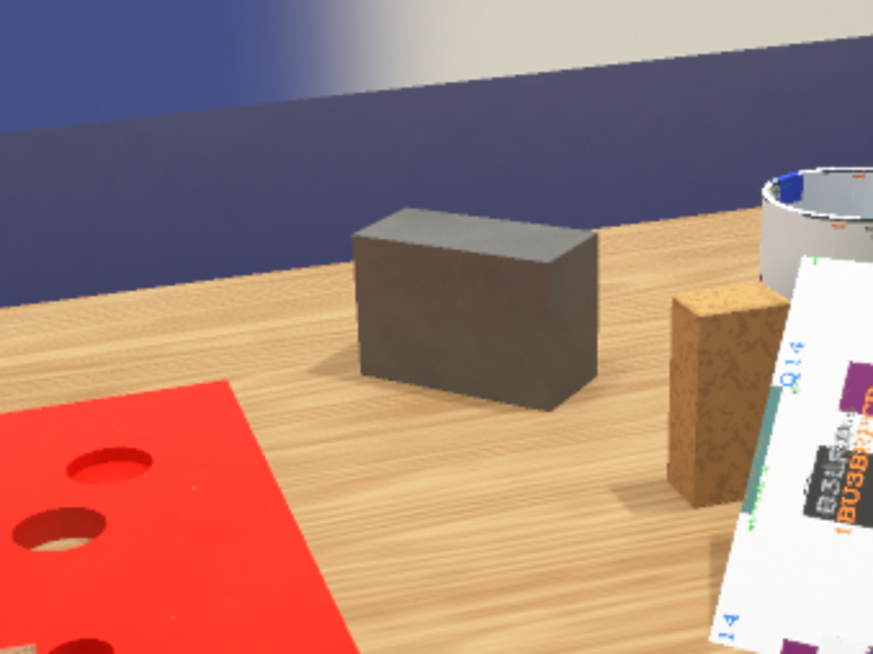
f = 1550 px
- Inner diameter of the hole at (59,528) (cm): 3.0 centimeters
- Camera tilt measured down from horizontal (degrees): 20 deg
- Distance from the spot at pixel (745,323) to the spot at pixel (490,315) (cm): 11.9 centimeters
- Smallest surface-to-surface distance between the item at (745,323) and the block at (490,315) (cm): 6.9 centimeters
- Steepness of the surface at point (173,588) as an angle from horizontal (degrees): 0 deg
